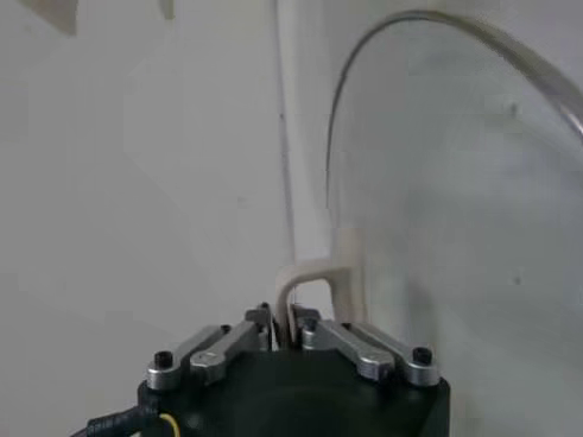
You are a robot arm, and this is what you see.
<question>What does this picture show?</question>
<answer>Your gripper is at a white, hook-shaped handle, beside a large clear or pale panel with a curved edge and a plain whitish surface.</answer>
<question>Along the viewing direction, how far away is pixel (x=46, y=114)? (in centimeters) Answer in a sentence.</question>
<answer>Pixel (x=46, y=114) is at a depth of 47.9 centimetres.</answer>
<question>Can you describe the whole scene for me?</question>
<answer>Your black gripper with grey metal fingers is at the bottom of the view, positioned around a white, curved handle. A plain whitish surface fills the left side, and a large see-through or pale panel with a shiny, curved rim takes up the right. A pale vertical strip runs up between them, and there are small tan patches in the top left corner.</answer>
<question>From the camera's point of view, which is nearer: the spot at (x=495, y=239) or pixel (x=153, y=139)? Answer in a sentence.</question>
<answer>Between the spot at (x=495, y=239) and pixel (x=153, y=139), the one that comes first in depth is the spot at (x=495, y=239).</answer>
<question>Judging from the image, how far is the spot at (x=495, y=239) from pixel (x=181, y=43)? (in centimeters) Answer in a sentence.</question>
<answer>The segment joining the spot at (x=495, y=239) and pixel (x=181, y=43) has a length of 47.0 centimetres.</answer>
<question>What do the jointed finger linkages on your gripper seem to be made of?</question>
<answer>They seem to be made of silvery-grey metal.</answer>
